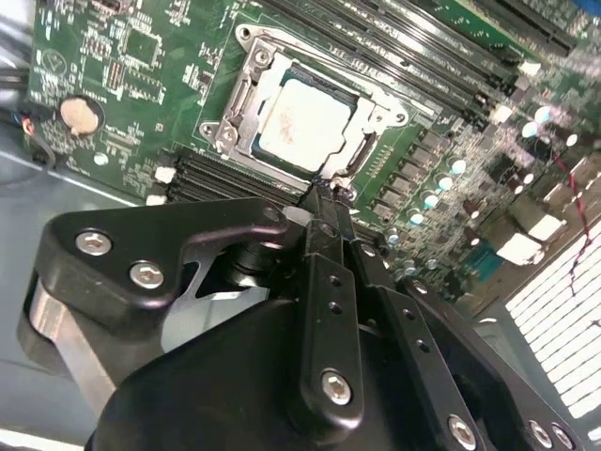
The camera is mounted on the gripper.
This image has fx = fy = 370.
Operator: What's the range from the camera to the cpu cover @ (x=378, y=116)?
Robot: Approximately 8in.
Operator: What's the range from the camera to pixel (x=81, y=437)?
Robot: Approximately 5in.
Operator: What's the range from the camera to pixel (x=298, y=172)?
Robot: Approximately 9in.
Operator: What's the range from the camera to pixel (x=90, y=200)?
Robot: Approximately 9in.
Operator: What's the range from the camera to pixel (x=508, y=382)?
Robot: Approximately 3in.
